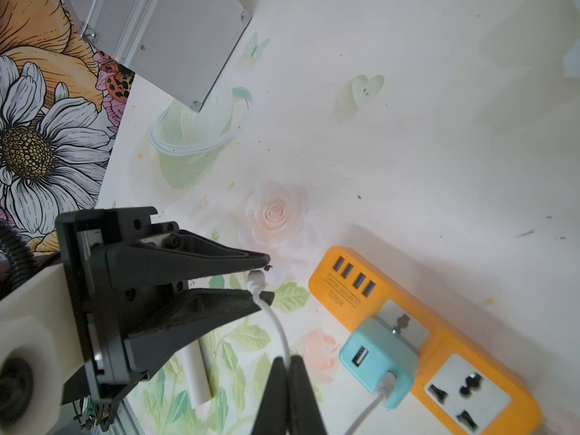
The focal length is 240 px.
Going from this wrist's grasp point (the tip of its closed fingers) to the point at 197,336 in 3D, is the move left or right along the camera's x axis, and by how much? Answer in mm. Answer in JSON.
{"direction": "left", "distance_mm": 52}

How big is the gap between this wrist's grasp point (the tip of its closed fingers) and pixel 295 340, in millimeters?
179

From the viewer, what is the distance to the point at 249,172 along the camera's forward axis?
33.6cm

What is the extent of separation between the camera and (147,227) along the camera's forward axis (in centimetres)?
16.9

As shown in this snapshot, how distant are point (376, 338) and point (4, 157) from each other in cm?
76.4

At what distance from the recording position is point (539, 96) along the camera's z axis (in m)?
0.187

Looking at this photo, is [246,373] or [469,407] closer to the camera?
[469,407]

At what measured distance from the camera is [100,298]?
12.7cm

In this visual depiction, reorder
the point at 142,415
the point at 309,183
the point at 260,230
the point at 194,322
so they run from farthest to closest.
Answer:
the point at 142,415
the point at 260,230
the point at 309,183
the point at 194,322

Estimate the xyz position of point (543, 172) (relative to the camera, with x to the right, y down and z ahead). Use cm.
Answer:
(18.2, -3.0, 17.8)

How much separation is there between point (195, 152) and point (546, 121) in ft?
1.363

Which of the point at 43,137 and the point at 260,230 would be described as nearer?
the point at 260,230

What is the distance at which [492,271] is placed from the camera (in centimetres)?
18.3

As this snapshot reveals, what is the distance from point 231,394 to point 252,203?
224 mm

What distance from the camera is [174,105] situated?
47.0 cm

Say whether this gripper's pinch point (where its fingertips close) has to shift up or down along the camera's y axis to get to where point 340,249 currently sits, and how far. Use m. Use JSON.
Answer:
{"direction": "up", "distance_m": 0.027}

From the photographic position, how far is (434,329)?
170 mm

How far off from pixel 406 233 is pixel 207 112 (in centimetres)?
35.4

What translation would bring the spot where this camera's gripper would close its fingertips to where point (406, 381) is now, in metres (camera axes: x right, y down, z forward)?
(0.067, 0.034, 0.044)

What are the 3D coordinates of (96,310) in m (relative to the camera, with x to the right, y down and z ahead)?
(-0.104, 0.047, 0.128)

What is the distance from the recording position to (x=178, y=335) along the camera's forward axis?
0.132 meters

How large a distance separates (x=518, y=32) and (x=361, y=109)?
12.7 centimetres

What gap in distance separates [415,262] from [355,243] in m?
0.055

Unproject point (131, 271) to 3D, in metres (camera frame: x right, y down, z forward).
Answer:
(-0.084, 0.026, 0.126)

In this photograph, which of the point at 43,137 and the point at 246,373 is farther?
the point at 43,137

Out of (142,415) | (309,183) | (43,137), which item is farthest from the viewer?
(43,137)

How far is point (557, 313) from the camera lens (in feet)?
0.530
